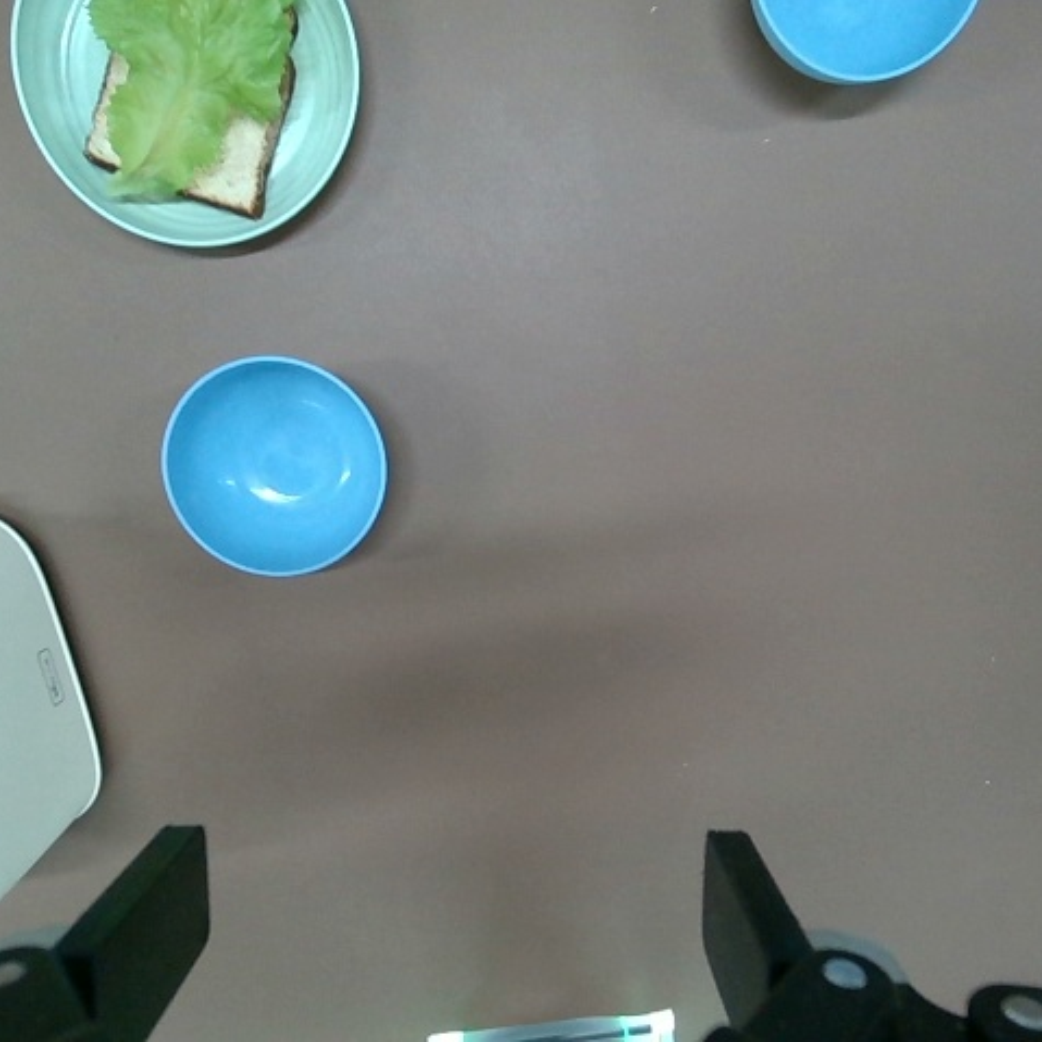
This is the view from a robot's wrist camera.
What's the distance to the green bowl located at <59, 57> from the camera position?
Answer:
0.497 metres
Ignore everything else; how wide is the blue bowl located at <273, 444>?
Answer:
0.135 metres
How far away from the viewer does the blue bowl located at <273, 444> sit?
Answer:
0.550 metres
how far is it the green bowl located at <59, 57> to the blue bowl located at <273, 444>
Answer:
0.258 metres
